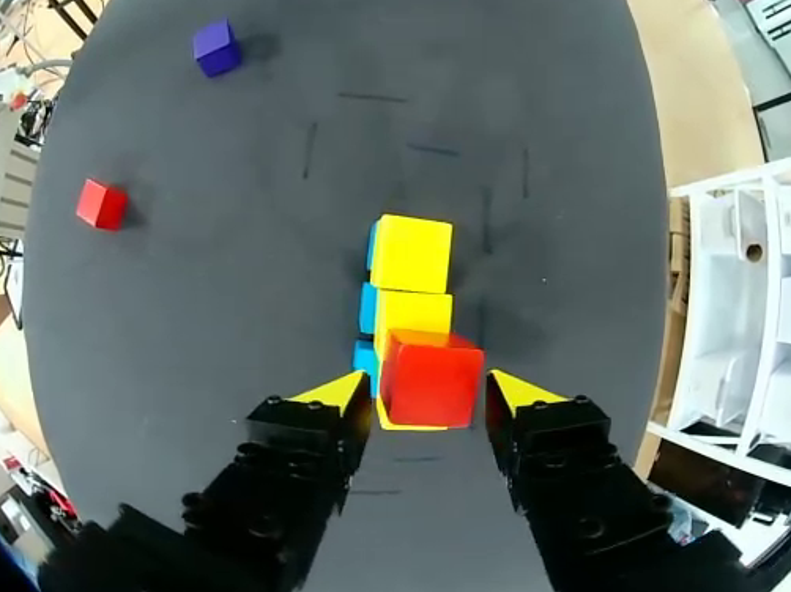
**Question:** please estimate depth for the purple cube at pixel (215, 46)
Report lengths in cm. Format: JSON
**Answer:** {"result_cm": 16.5}

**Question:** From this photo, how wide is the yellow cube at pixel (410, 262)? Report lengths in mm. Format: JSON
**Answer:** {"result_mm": 31}

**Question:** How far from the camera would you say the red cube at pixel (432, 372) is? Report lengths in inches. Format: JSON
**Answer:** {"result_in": 4.1}

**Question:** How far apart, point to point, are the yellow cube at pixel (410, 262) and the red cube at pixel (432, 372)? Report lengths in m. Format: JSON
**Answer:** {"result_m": 0.048}

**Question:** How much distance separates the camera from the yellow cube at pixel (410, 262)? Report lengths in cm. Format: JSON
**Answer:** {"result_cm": 13.6}

